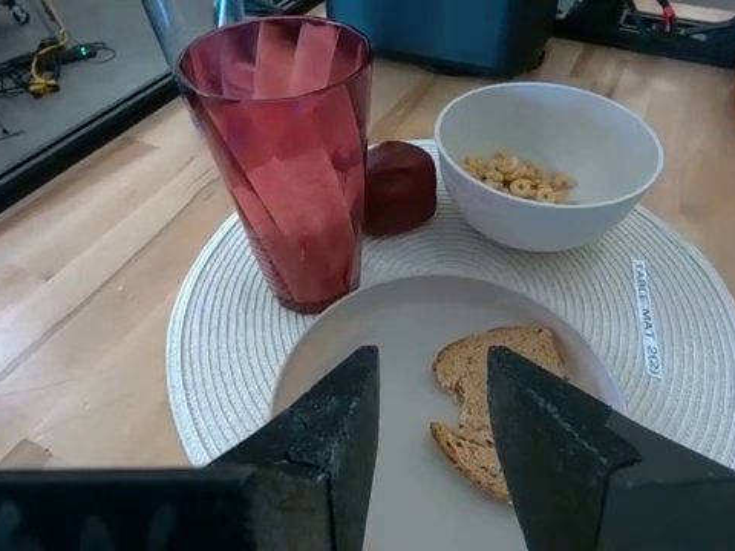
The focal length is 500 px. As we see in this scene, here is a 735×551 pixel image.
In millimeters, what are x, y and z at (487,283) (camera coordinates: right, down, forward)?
(80, 6, 328)

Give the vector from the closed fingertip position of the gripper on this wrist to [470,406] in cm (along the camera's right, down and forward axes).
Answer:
(4.1, 5.1, 15.6)

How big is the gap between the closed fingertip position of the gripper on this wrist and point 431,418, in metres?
0.174

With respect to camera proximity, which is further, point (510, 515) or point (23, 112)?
point (23, 112)

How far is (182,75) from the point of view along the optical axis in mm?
221

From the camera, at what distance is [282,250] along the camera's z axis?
28.8 cm

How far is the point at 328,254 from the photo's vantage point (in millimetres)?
299

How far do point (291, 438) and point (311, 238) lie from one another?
0.736 feet

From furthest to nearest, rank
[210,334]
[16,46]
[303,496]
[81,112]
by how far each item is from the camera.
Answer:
[16,46], [81,112], [210,334], [303,496]

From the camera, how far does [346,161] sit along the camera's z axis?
257 millimetres

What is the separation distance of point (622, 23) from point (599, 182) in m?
0.336

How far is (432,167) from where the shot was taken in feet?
1.163

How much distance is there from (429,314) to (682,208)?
23.6 cm

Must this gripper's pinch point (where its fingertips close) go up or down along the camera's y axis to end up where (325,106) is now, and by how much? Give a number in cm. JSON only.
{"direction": "up", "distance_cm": 9.7}

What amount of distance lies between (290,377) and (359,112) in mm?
152

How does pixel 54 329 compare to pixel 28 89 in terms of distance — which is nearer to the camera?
pixel 54 329

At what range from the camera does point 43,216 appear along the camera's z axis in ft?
1.337

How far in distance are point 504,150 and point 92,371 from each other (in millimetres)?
333

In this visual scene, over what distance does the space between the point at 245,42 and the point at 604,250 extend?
0.898 feet

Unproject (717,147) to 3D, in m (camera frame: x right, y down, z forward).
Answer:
(0.321, -0.117, 0.439)

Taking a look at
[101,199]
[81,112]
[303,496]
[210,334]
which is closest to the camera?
[303,496]

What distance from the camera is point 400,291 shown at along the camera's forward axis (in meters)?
0.331

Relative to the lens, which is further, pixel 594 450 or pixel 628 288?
pixel 628 288

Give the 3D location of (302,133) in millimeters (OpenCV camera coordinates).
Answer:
(-30, -66, 232)

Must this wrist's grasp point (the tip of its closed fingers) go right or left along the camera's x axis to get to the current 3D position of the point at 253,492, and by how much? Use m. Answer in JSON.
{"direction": "left", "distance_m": 0.023}

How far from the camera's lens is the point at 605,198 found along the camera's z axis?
0.358 m

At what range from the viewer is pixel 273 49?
0.270 m
